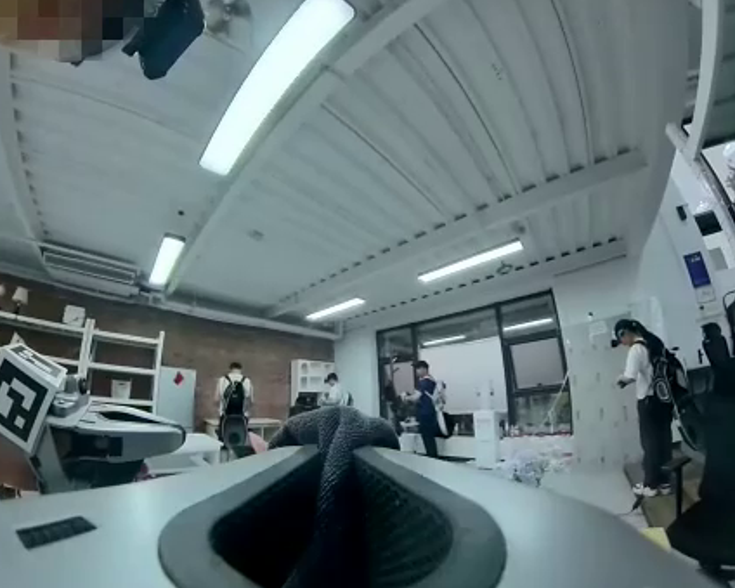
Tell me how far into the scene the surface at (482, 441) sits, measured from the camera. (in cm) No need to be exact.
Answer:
336
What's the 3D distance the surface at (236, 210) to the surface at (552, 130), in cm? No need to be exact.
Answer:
281
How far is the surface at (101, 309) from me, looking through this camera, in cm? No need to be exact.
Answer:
283
